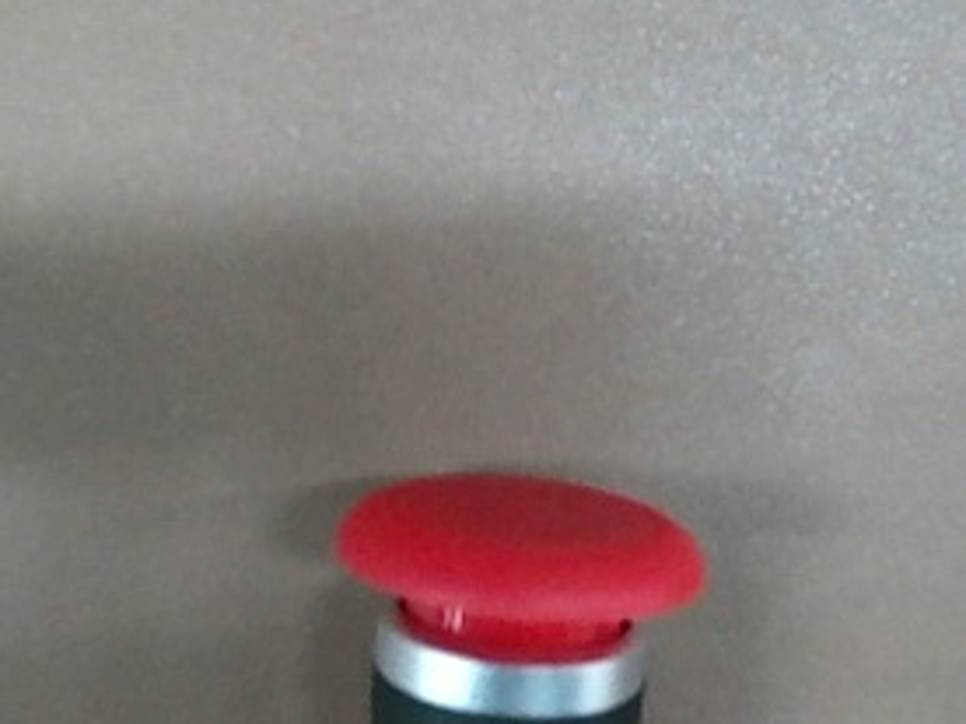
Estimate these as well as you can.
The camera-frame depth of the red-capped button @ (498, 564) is 0.132m.
